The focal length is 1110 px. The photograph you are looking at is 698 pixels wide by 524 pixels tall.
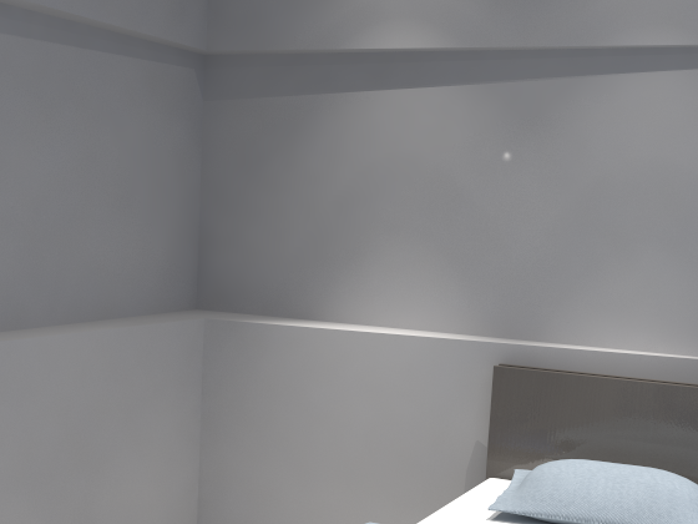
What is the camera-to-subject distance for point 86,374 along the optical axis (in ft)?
12.9

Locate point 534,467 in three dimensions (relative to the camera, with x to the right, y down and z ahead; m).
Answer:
(0.67, 0.74, 3.95)

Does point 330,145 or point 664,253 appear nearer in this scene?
point 664,253

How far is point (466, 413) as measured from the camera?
415 centimetres

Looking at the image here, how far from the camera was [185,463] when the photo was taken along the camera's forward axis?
4.46 meters

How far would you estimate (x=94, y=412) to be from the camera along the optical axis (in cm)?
397

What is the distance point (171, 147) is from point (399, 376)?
136 centimetres

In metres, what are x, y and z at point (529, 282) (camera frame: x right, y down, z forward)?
(0.69, 0.08, 4.19)

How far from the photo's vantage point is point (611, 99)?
13.2ft

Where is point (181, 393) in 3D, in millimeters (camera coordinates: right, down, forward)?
(-666, 524, 4411)

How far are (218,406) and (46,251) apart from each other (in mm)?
975

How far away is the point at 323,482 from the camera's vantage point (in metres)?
4.36

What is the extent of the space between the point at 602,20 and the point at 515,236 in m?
0.85

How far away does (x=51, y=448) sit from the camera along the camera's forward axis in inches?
150

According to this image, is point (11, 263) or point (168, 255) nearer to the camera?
point (11, 263)

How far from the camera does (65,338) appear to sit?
151 inches

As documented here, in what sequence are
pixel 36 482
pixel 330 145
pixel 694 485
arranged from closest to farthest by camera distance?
pixel 694 485
pixel 36 482
pixel 330 145

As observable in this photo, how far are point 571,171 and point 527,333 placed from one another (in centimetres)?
63

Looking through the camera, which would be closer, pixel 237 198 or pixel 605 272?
pixel 605 272

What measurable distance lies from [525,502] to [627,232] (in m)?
1.15

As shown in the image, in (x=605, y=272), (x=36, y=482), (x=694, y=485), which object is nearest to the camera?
(x=694, y=485)

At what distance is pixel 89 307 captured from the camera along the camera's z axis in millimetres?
4216

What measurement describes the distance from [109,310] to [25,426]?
74 cm
